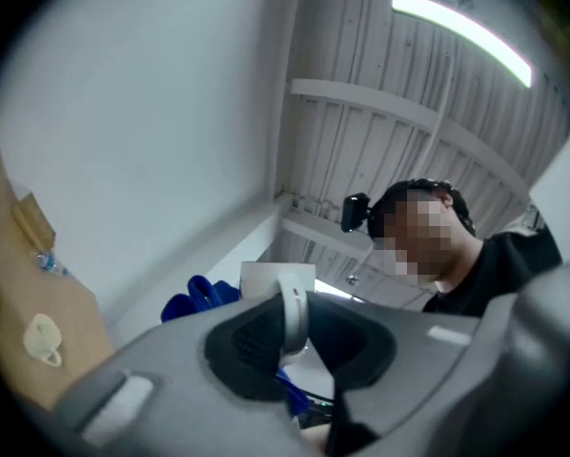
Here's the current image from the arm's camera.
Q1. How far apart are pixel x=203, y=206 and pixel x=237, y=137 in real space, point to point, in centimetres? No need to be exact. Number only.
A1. 60

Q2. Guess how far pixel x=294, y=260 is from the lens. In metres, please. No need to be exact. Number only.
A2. 2.86

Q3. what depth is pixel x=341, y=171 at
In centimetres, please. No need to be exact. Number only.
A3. 150

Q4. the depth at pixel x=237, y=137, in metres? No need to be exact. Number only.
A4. 0.99

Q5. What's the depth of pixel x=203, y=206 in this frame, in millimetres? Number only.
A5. 1005

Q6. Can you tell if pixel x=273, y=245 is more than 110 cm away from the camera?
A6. Yes

